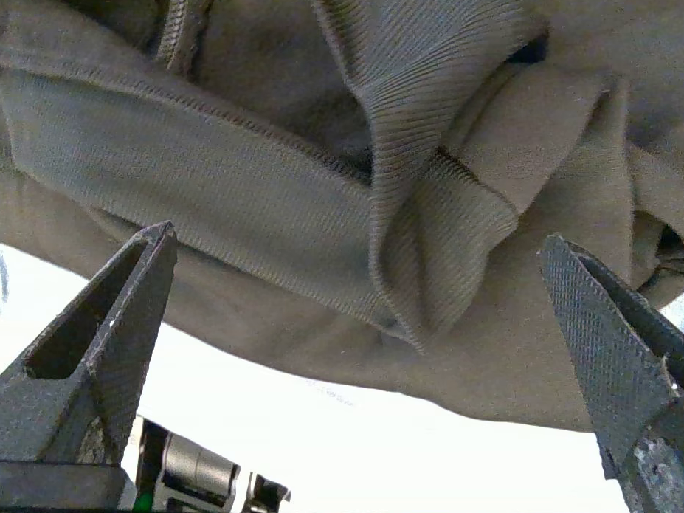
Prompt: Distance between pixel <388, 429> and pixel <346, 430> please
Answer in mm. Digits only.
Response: 26

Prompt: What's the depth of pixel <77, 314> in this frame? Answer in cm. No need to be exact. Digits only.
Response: 8

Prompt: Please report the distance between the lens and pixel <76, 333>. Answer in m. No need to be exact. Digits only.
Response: 0.08

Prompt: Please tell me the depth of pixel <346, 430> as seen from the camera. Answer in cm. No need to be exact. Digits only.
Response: 28

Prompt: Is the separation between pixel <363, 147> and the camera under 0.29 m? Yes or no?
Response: Yes

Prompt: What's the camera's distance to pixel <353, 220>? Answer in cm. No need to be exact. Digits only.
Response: 19

